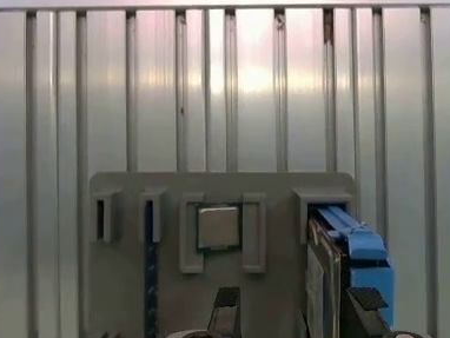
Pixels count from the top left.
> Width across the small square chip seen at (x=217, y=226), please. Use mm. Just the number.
32
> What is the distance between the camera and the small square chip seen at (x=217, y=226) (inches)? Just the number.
14.0
